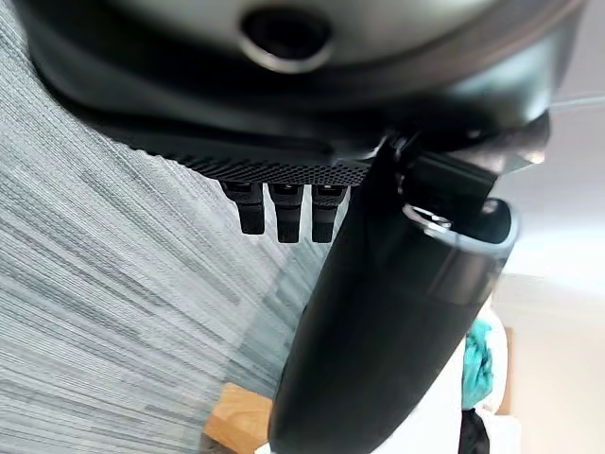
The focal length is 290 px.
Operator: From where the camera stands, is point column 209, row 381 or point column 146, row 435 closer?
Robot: Point column 146, row 435.
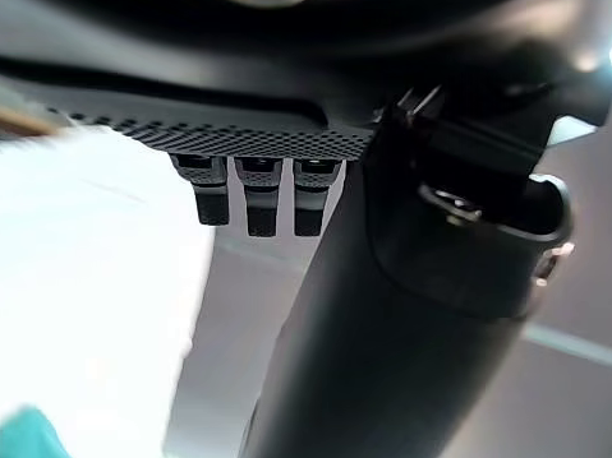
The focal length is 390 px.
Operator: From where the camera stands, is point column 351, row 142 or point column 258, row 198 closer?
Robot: Point column 351, row 142.
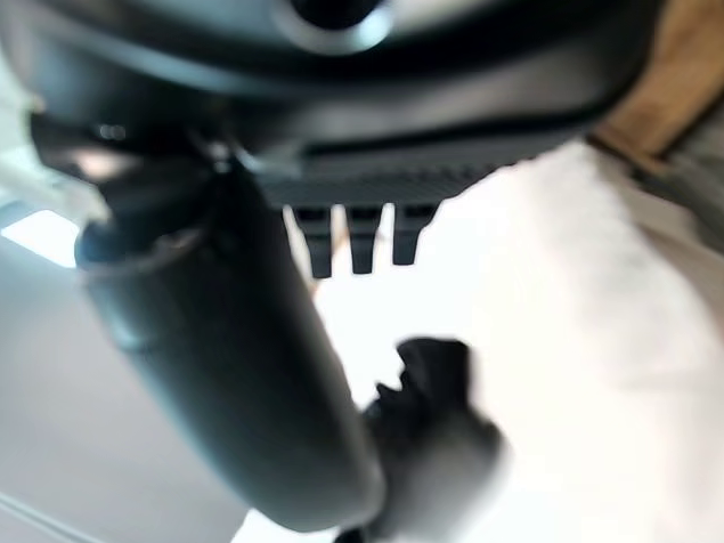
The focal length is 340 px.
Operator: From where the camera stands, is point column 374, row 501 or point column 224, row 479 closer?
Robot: Point column 224, row 479.
